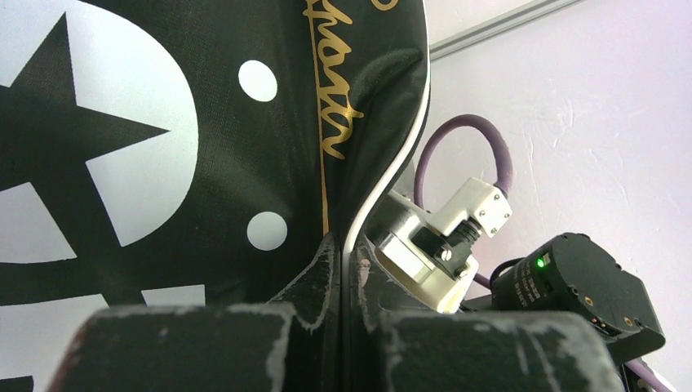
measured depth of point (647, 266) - 24.7 in.
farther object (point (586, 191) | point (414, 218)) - Point (586, 191).
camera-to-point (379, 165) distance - 5.4 in.
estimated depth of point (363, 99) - 6.2 in.
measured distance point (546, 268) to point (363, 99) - 5.0 in.
